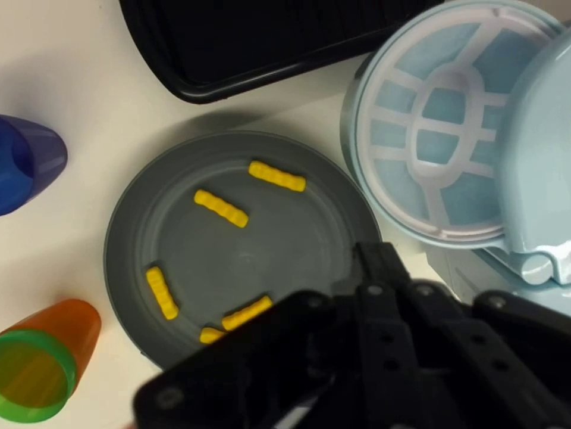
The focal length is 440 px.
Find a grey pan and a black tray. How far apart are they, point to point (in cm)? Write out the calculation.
Grey pan: pixel (225, 263), depth ≈ 42.7 cm
Black tray: pixel (222, 46), depth ≈ 37.2 cm
Gap in the image plane ≈ 19.0 cm
Depth gap = 42.7 − 37.2 = 5.5 cm
Straight-line distance = √(gap in the image plane² + depth gap²) = √(19.0² + 5.5²) = 19.8 cm
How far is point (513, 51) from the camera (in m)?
0.211
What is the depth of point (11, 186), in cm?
38.3
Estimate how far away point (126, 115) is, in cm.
39.3
